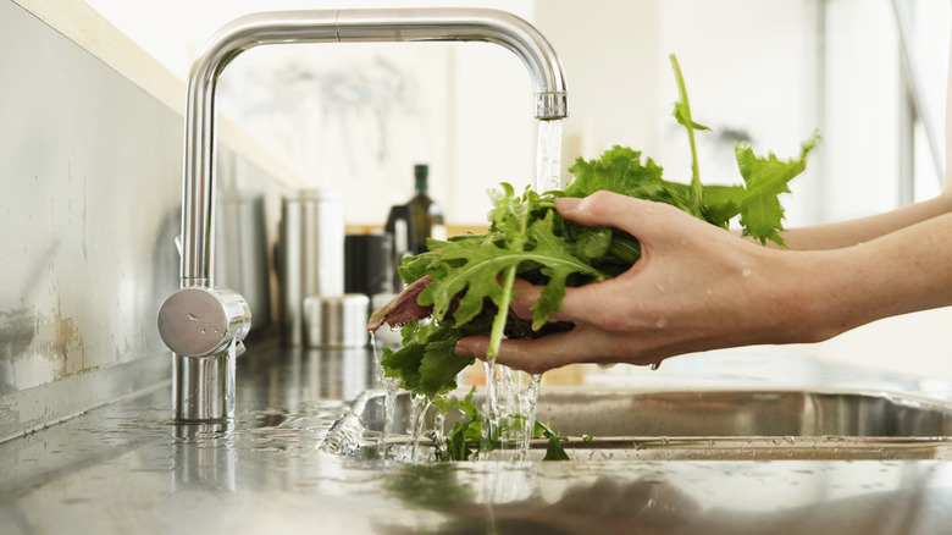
[INFO] the bunch of greens at (560, 254) z distance from camera: 2.0 feet
[INFO] the metal canister at (309, 254) real-world length: 0.6 feet
[INFO] 3D dist the bunch of greens at (560, 254) to the dark glass bottle at (425, 213): 4.7 feet
[INFO] the metal canister at (309, 254) range from camera: 5.3 feet
